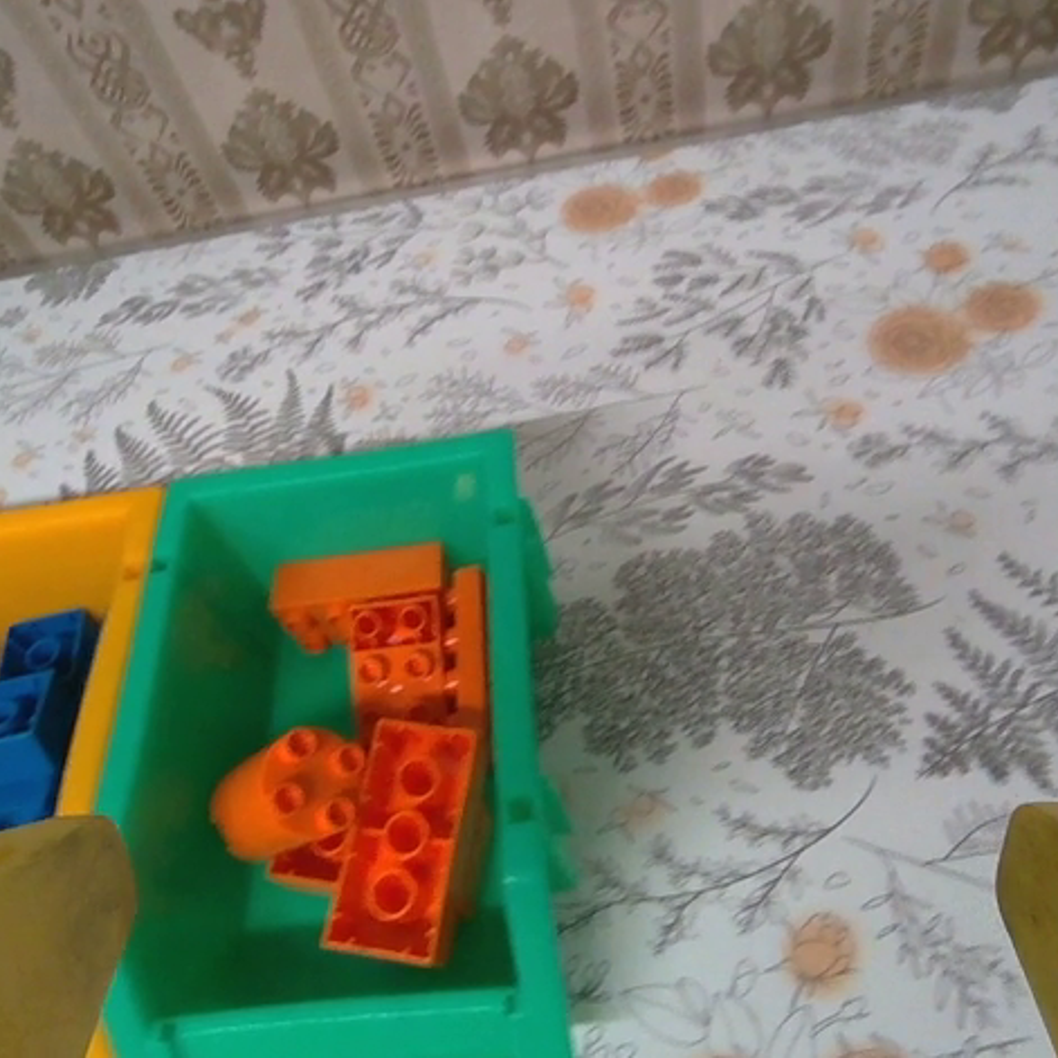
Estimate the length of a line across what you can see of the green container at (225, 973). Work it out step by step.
Physical span ≈ 11.9 cm
Edges: (109, 758), (536, 744)
Span in pixels = √((536 − 109)² + (758 − 744)²) = 427 px
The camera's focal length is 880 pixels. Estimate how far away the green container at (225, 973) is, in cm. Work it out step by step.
Depth = focal length × physical span ÷ span in pixels = 880 × 11.9 ÷ 427 = 24.5 cm
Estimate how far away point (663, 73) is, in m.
0.490
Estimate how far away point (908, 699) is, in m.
0.293
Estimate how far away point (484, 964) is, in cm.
26.6
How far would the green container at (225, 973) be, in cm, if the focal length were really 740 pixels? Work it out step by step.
Depth = focal length × physical span ÷ span in pixels = 740 × 11.9 ÷ 427 = 20.6 cm
